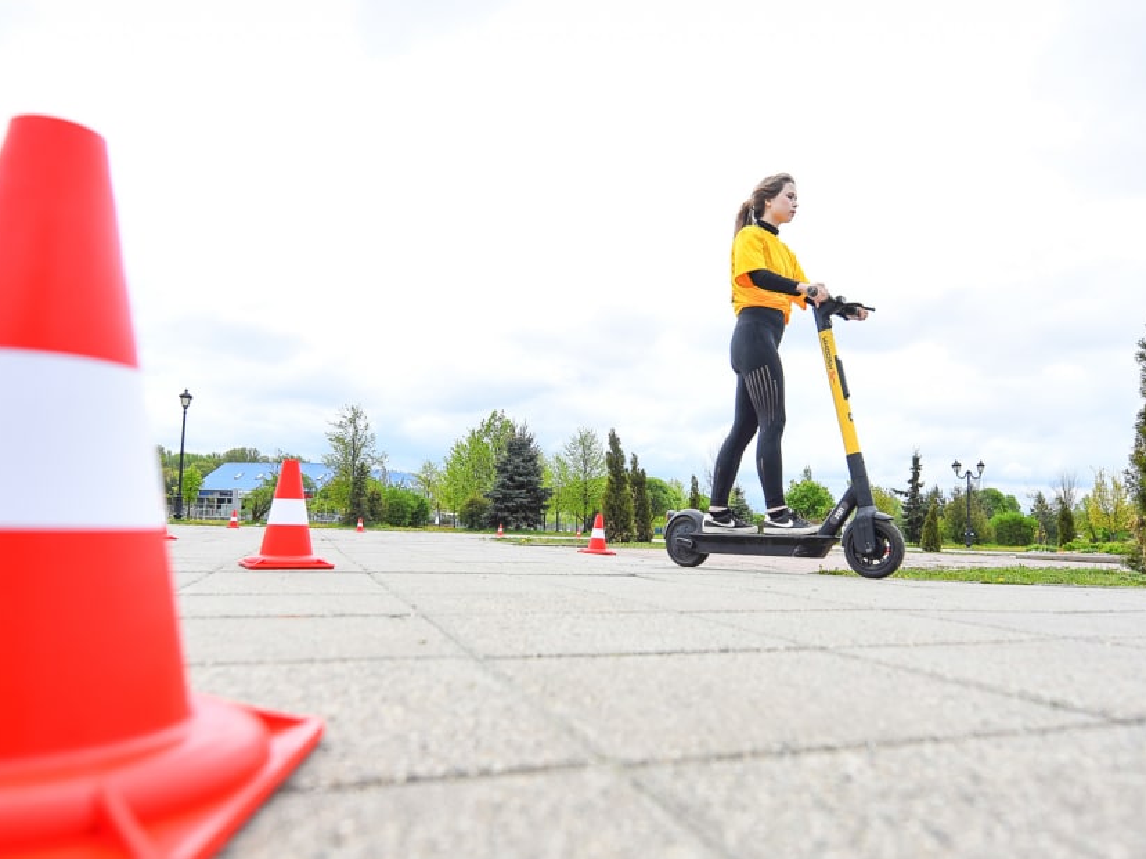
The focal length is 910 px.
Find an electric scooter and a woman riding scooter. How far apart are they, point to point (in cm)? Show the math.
Electric scooter: pixel (839, 523), depth: about 424.2 cm
Woman riding scooter: pixel (759, 353), depth: about 416.1 cm
Difference across the image: about 87.6 cm
Depth difference = 424.2 - 416.1 = 8.1 cm
Distance = sqrt(difference across the image^2 + depth difference^2) = sqrt(87.6^2 + 8.1^2) = 88.0 cm
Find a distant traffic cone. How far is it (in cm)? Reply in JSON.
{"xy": [285, 529], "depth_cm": 407.4}
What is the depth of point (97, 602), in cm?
140.7
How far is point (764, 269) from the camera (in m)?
4.095
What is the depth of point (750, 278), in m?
4.134
